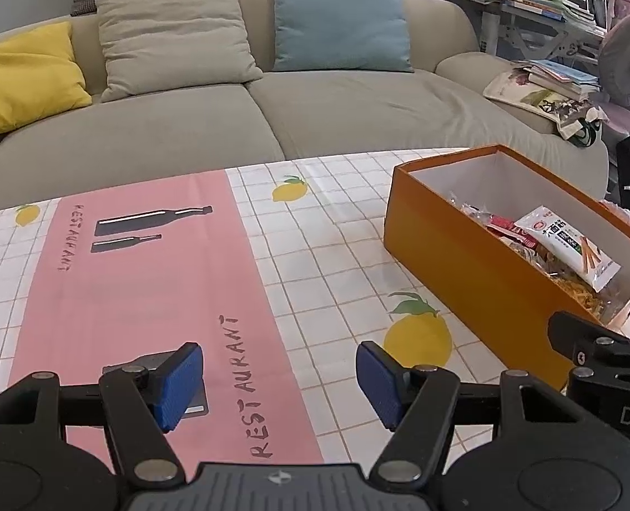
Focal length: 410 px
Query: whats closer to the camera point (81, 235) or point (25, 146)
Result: Point (81, 235) is nearer.
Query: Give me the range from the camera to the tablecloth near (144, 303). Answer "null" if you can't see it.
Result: 17.7 inches.
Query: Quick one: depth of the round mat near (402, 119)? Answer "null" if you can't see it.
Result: null
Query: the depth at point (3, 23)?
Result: About 41.1 inches from the camera.
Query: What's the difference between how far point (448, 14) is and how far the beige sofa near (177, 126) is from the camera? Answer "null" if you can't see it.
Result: Depth difference is 22.9 inches.
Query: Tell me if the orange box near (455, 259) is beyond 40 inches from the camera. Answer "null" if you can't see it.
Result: nope
